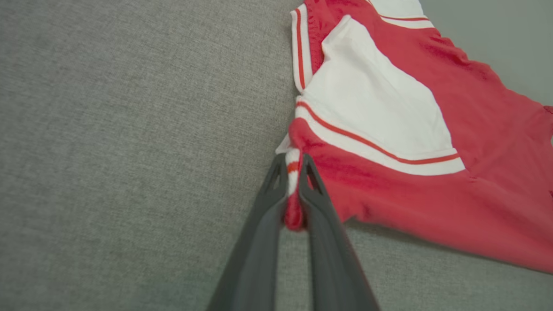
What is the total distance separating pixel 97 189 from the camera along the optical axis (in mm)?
108

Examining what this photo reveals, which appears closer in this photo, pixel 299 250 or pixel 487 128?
pixel 299 250

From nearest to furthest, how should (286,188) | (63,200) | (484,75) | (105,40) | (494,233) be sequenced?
1. (286,188)
2. (63,200)
3. (105,40)
4. (494,233)
5. (484,75)

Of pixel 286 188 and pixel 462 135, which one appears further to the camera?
pixel 462 135

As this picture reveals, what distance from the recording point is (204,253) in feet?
0.38

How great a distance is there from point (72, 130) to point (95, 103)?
0.056ft

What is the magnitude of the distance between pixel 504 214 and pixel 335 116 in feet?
0.61

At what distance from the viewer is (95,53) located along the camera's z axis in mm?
123

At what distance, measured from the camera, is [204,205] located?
0.12 meters

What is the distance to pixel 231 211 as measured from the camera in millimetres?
125

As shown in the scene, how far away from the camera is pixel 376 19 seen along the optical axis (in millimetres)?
217

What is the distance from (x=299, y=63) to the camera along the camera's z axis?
16.4 centimetres

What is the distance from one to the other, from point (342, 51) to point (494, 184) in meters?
0.18

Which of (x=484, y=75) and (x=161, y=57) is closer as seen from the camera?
(x=161, y=57)

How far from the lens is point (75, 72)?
11.7cm

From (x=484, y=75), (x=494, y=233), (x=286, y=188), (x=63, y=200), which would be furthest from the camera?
(x=484, y=75)

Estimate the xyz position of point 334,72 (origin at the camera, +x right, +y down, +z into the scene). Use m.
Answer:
(0.044, -0.063, 0.168)

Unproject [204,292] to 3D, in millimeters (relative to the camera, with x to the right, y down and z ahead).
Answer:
(-35, 68, 114)

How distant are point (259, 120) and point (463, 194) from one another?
17.9 cm

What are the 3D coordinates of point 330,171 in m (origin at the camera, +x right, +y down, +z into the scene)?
(0.035, 0.010, 0.147)

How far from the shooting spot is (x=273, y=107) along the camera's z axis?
14.9cm

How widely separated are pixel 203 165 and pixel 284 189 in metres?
0.06

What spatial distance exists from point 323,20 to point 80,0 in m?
0.17
